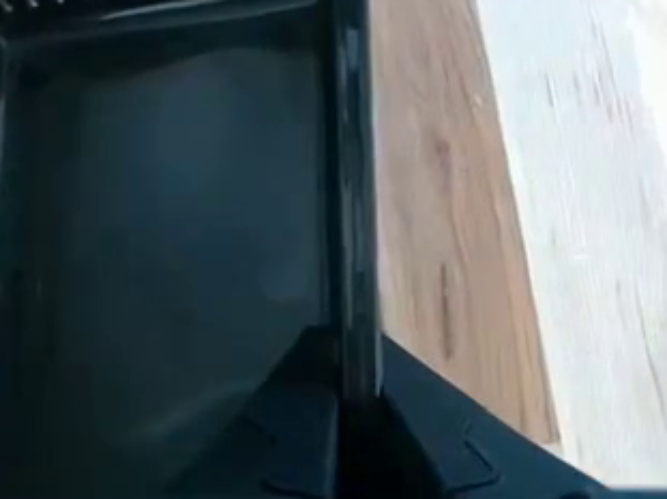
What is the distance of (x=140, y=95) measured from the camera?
173 mm

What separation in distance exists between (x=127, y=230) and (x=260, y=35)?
0.058 meters

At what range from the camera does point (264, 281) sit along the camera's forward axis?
159 mm

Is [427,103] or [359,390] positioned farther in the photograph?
[427,103]

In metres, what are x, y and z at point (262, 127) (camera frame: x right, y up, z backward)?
(-0.017, 0.029, -0.166)

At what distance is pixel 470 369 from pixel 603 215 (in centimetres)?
5.8

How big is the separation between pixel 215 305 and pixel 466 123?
0.095 meters

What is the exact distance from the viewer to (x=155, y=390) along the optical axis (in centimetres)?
15.6

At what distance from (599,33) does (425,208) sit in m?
0.076

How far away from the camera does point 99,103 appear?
0.572 ft

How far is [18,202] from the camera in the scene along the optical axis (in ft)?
0.572

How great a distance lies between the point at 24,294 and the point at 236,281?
0.057 meters

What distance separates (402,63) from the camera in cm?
21.1

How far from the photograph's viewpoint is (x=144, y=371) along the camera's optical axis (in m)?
0.158

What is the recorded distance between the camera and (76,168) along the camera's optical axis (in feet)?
0.568

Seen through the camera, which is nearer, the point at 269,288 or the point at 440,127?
the point at 269,288

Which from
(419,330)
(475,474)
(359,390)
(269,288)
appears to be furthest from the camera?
(419,330)

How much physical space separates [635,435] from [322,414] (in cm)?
14.3

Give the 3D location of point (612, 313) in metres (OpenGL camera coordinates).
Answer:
(0.075, -0.017, -0.196)

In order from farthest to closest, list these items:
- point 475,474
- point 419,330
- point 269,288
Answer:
point 419,330 > point 269,288 > point 475,474

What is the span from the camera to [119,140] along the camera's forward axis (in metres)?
0.172

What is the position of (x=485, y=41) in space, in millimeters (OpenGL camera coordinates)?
(45, 63, -213)

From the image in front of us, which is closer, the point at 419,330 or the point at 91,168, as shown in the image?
the point at 91,168
